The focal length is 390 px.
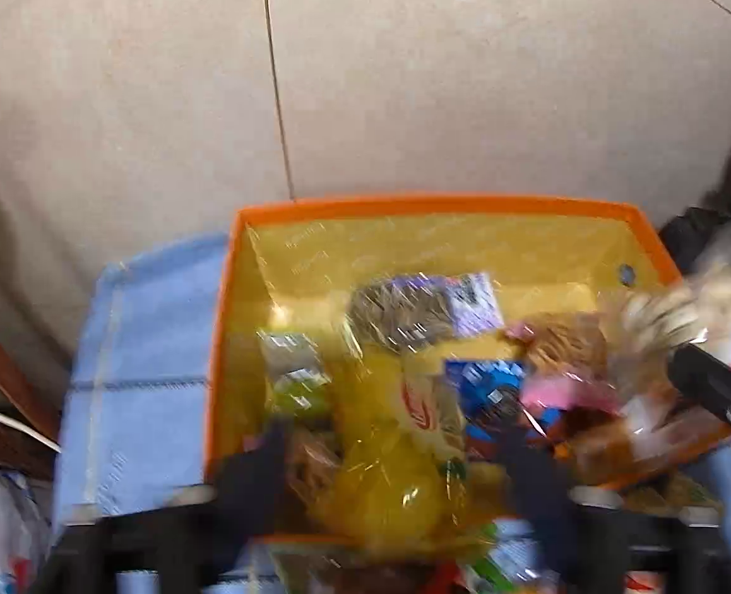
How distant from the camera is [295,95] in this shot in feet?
0.886

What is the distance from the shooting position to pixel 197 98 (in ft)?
0.852

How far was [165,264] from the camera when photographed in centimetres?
37.7

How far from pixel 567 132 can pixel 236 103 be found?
0.933ft

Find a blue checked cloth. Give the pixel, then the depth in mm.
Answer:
(143, 338), 334 mm

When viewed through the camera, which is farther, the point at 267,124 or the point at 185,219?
the point at 185,219

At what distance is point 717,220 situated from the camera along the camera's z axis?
0.273 metres

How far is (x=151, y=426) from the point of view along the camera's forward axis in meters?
0.284

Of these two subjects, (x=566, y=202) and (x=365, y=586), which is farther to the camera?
(x=566, y=202)

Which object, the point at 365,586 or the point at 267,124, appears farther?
the point at 267,124

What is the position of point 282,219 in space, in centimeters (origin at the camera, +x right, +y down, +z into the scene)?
(-6.1, -5.7, 27.8)

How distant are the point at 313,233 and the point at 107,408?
0.248 m

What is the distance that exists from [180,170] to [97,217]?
123mm

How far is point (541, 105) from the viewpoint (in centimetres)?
27.7

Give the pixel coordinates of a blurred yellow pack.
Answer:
(383, 476)

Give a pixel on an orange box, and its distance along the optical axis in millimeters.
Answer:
(433, 205), 280 millimeters

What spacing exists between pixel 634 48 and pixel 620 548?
355mm

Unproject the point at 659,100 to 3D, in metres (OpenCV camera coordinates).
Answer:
(0.269, -0.193, 0.253)

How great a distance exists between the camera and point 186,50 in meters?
0.225

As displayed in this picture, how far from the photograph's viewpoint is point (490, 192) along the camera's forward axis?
0.357 meters
